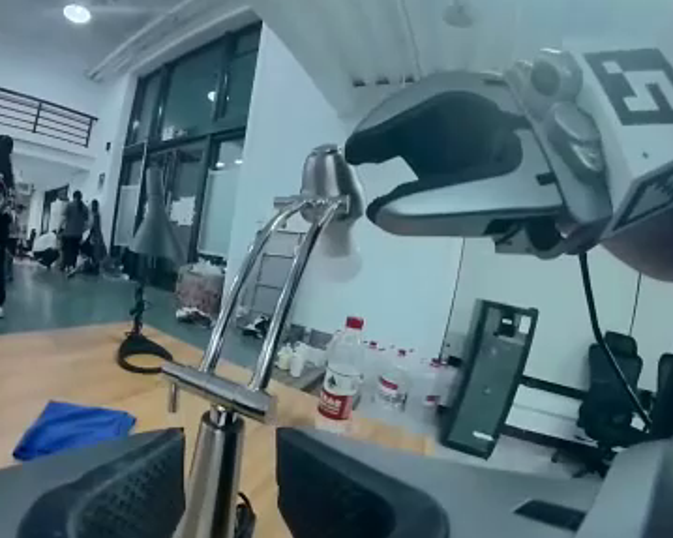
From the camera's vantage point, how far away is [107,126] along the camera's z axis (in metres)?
3.811

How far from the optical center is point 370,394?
2525mm

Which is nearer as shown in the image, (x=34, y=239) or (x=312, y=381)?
(x=312, y=381)

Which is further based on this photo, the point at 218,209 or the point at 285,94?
the point at 218,209

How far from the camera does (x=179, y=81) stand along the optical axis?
3832 millimetres

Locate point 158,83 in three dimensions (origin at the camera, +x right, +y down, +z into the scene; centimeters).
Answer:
(-283.9, -343.9, 387.4)

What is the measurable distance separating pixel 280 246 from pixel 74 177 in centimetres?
488.3

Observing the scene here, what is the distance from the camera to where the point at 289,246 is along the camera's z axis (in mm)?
2898

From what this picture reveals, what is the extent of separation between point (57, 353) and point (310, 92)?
3287 millimetres

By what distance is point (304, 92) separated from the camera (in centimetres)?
292.0

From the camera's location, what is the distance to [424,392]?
245.9cm

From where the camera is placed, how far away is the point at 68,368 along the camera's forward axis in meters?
0.396

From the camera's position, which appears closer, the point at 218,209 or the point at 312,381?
the point at 312,381

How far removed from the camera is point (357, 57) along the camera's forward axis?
2.268m

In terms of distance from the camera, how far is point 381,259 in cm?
269.8

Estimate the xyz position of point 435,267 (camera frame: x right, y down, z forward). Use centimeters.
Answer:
(86.7, -2.2, 258.1)

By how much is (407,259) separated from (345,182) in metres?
2.490

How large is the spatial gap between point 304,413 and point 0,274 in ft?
8.360

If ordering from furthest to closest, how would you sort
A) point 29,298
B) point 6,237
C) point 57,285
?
point 57,285
point 29,298
point 6,237

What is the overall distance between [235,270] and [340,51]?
241.1 cm

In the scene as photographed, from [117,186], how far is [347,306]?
458.9 centimetres

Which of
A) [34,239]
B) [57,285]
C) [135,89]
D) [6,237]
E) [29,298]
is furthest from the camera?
[135,89]

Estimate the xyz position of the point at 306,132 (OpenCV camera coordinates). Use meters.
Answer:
(-0.251, -1.449, 2.904)
